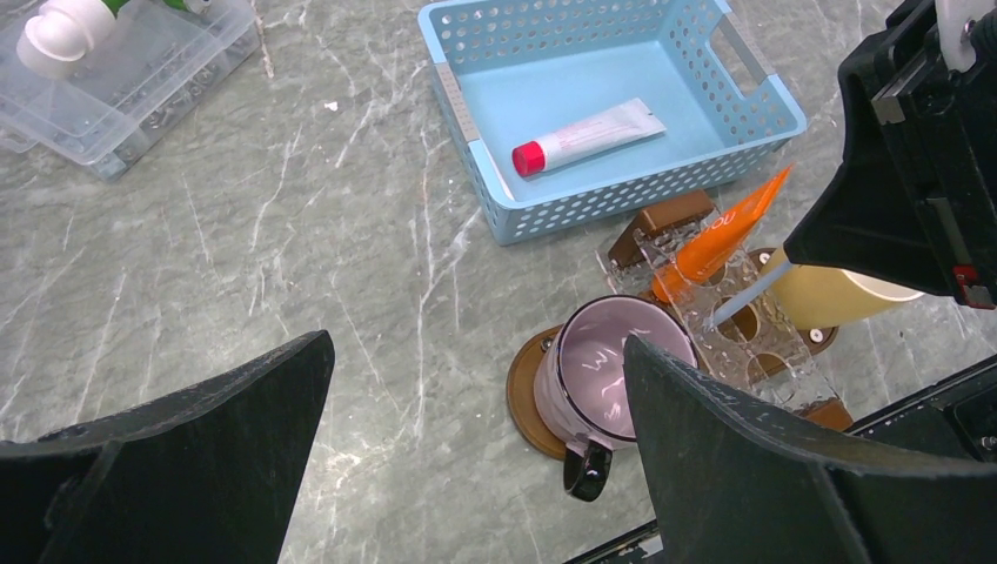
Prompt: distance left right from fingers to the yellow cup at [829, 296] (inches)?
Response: 9.3 inches to the right

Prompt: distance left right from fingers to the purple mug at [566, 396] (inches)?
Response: 1.7 inches to the right

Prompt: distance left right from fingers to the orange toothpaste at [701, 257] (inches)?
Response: 5.6 inches to the right

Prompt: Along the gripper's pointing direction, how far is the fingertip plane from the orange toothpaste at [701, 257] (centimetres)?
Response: about 15.0 centimetres

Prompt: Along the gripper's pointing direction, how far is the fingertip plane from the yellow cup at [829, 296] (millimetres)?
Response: about 137 millimetres

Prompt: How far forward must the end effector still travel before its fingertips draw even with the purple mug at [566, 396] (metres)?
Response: about 0.052 metres

